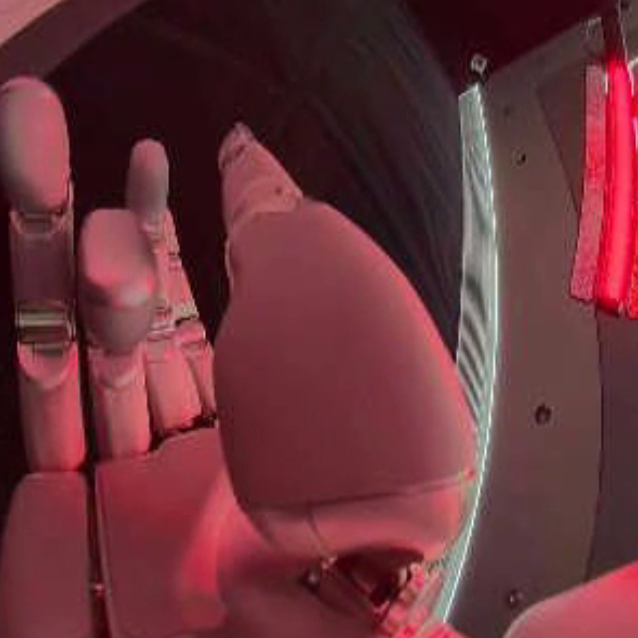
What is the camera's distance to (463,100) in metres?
2.483

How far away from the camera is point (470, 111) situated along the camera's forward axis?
2404mm

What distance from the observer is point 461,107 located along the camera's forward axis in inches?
97.56

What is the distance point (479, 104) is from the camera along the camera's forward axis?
2.347 metres

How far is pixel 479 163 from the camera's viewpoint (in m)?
2.247

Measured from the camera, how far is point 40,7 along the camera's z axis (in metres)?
0.094
